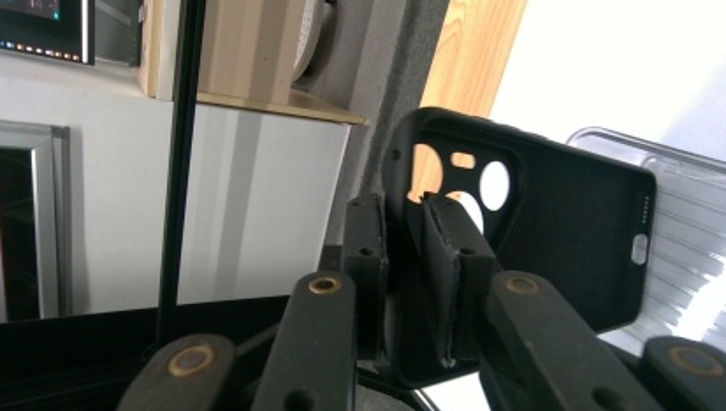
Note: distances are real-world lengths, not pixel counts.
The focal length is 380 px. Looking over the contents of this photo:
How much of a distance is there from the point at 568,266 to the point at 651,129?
9.1 centimetres

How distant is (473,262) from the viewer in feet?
0.25

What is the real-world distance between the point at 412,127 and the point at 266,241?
137.4 centimetres

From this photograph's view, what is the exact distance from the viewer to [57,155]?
0.96 m

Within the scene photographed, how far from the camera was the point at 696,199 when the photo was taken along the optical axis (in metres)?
0.18

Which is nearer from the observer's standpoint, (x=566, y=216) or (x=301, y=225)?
(x=566, y=216)

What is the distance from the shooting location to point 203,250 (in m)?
1.30

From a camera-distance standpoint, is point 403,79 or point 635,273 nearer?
point 635,273

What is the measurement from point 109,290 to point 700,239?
1420 mm

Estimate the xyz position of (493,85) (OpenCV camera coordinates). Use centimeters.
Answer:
(9.7, -9.0, 28.3)

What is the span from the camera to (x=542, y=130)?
24.3cm

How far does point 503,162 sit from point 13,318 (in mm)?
1433

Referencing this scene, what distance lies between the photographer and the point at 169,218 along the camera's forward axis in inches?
35.40

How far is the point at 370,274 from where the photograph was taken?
3.09 inches

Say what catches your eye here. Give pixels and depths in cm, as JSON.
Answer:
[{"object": "black phone case", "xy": [552, 245], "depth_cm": 16.6}]

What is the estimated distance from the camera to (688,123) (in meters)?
0.18

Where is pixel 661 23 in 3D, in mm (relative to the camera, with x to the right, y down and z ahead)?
(152, -93, 192)
